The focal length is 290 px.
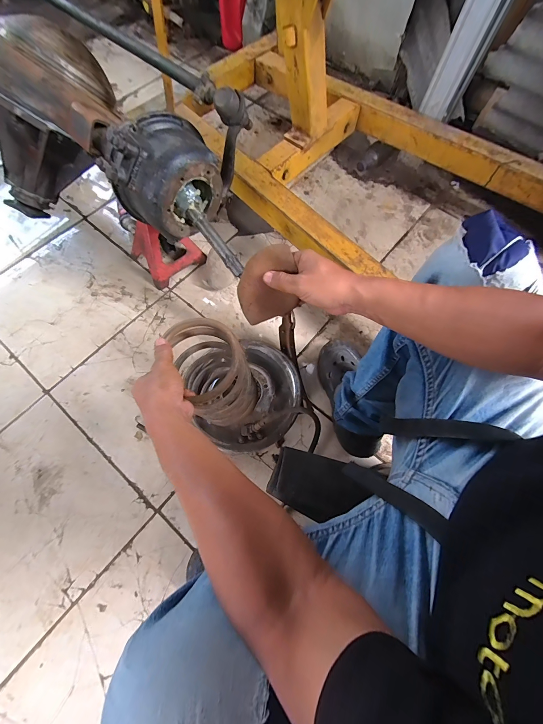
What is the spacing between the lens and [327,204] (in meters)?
0.964

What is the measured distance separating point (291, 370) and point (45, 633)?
2.309ft

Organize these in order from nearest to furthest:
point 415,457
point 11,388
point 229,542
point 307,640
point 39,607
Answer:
point 307,640 → point 229,542 → point 415,457 → point 39,607 → point 11,388

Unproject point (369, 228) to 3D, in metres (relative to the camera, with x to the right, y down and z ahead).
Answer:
(0.322, -0.439, 0.949)

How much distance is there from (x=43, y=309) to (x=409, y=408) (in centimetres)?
92.6

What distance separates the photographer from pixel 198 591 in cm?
24.1

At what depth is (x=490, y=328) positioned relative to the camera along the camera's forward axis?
12.11 inches

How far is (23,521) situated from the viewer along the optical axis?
1.992ft

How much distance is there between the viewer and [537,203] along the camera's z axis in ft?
2.681

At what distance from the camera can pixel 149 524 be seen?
0.614 metres

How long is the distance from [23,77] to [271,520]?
841mm

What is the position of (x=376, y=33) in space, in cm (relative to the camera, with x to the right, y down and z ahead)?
(38.4, -119.8, 105.1)

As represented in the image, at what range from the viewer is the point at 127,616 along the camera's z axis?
0.560 m

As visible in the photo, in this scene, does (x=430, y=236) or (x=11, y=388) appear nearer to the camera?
(x=11, y=388)

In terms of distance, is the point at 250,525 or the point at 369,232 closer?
the point at 250,525

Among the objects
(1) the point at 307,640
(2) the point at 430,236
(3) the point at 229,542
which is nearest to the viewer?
(1) the point at 307,640

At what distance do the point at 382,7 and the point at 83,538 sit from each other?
5.909ft

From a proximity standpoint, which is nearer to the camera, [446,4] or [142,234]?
[142,234]

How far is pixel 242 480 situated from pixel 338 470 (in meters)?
0.298

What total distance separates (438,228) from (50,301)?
3.933ft

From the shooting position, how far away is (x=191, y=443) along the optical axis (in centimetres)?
29.4

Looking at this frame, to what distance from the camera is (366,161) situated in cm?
98.7

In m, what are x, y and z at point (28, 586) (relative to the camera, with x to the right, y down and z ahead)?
(-0.482, 0.446, 0.571)
